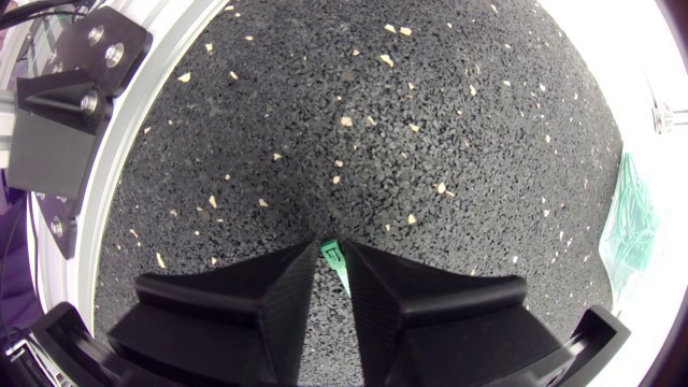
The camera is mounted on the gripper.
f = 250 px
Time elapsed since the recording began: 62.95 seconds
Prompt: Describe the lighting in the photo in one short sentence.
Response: The lighting is bright, with the white areas on the right looking washed out.

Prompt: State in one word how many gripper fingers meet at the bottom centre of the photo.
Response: Two

Prompt: Can you tell how far the black mat at x=355, y=118 is from the camera?
Response: About 11.1 centimeters from the camera.

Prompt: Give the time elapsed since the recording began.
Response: 62.95 seconds

Prompt: Of the spot at x=301, y=263 and the spot at x=356, y=181, which has the smaller depth?
Response: It's the spot at x=301, y=263.

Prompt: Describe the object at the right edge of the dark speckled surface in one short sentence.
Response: It is a see-through, pale green bag or container with thin green items in it.

